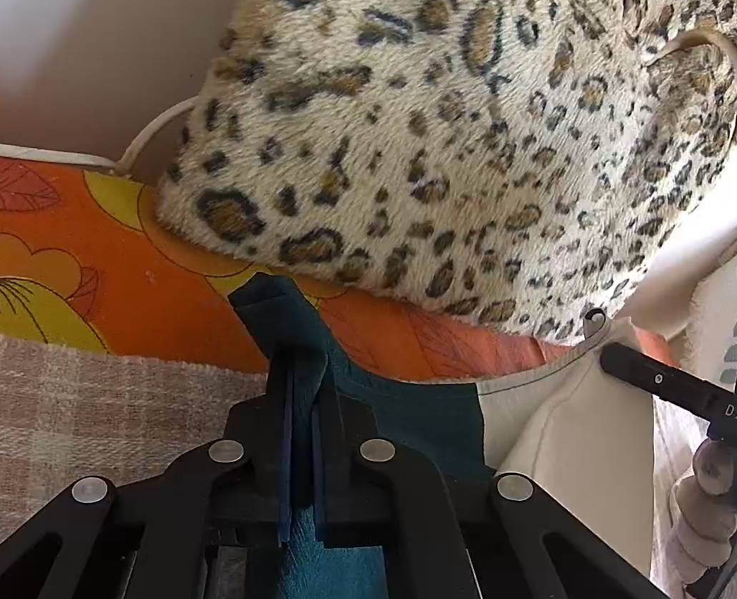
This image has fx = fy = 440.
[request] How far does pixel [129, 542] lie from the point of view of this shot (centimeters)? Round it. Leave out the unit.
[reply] 6
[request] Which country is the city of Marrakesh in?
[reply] Marrakesh is in Morocco.
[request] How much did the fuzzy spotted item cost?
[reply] Can't tell from the photo.
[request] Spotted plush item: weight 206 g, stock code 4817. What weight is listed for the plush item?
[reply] The listed weight is 206 g.
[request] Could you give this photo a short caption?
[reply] A black gripper holds a piece of fabric beside a spotted plush item and patterned cloths.
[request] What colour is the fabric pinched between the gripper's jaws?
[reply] It is dark teal.
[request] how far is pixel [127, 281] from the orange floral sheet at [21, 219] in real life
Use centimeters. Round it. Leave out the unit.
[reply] 5
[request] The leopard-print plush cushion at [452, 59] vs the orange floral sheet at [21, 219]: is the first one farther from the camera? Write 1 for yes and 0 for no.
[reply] 1
